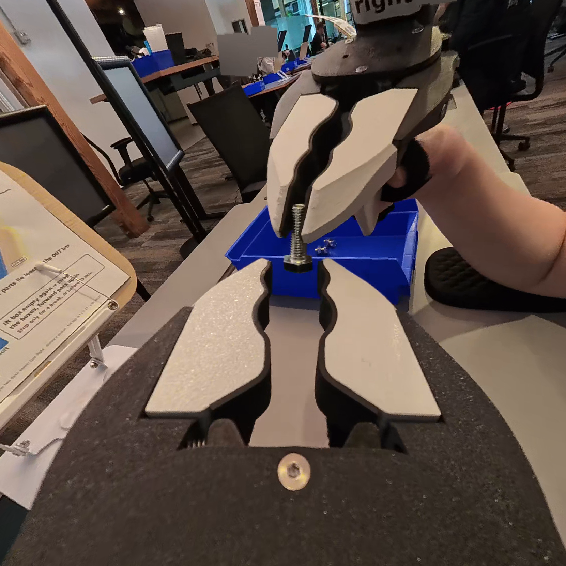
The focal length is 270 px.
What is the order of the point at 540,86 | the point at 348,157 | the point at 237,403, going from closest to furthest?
the point at 237,403 < the point at 348,157 < the point at 540,86

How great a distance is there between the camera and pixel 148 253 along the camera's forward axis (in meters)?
2.620

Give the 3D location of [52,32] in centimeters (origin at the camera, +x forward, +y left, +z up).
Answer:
(392.5, 317.2, 347.5)

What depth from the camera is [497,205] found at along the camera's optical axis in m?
0.267

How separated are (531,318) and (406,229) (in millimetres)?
248

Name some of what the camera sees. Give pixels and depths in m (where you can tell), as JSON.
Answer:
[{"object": "blue bin", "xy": [360, 270]}, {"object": "bolt", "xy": [297, 235], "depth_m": 0.124}]

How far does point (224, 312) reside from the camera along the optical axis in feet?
0.306

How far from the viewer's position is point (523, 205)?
0.912 ft

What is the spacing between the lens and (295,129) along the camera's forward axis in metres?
0.142

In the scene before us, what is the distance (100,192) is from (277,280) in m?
0.781

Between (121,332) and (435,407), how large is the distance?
629 millimetres

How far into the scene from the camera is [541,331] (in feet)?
1.038

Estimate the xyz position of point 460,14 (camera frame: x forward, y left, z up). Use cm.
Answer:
(139.4, -95.5, 143.7)

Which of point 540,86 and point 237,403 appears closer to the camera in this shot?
point 237,403

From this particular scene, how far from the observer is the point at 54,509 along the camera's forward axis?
50 millimetres

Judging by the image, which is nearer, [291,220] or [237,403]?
[237,403]

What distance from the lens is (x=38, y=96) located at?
86.99 inches

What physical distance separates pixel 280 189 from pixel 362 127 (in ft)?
0.162
